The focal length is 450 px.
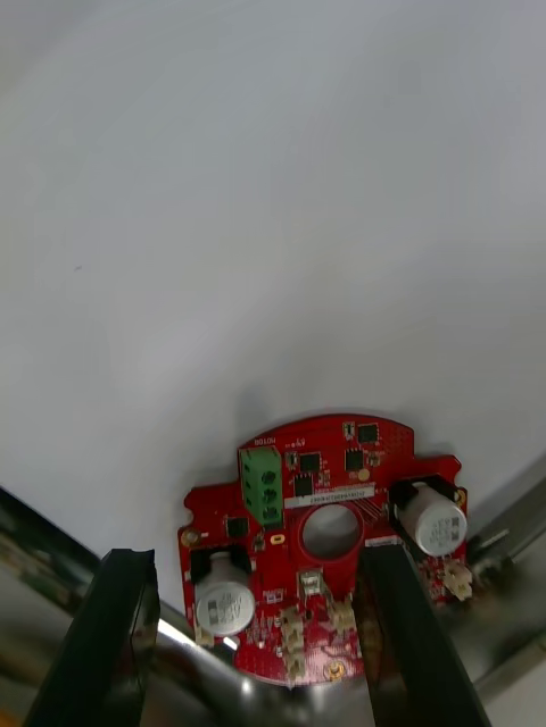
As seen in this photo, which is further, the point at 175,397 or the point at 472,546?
the point at 472,546

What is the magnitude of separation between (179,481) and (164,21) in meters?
0.114

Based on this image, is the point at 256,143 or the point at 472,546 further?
the point at 472,546

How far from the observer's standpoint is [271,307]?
119 mm

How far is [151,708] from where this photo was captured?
14.2cm

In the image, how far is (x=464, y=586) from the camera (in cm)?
14.1

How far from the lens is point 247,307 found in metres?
0.118

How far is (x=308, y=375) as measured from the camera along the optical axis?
0.126 m

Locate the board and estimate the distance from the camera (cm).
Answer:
(325, 534), 13.9 cm

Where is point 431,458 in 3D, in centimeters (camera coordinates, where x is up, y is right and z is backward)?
(-3.3, 5.3, -14.0)

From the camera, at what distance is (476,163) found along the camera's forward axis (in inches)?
4.58

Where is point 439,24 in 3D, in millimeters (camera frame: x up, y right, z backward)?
(78, 42, -105)

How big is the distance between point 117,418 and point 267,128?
8.3 cm

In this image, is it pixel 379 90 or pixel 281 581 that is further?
pixel 281 581

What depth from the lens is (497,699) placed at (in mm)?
140

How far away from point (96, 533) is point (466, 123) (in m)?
0.151

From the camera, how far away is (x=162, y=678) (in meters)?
0.143

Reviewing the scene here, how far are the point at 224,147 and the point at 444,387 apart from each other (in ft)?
0.303
